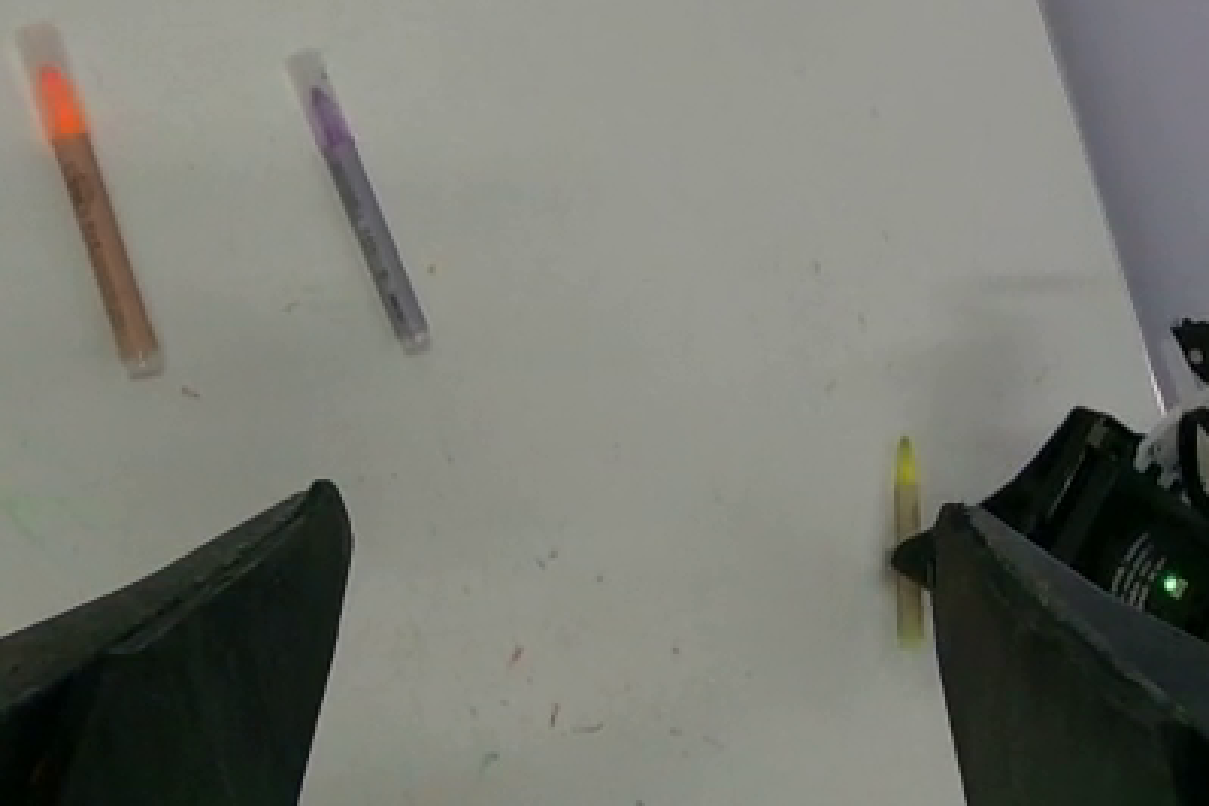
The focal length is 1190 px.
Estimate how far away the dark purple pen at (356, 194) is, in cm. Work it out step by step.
True size ≈ 12.3 cm
Edge pixels: (301, 56), (420, 351)
Apparent size = √((420 - 301)² + (351 - 56)²) = 318 px
Distance = focal length × true size / apparent size = 1190 × 12.3 / 318 = 46.0 cm
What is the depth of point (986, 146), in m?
0.729
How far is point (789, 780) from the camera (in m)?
0.503
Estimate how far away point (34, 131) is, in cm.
38.5
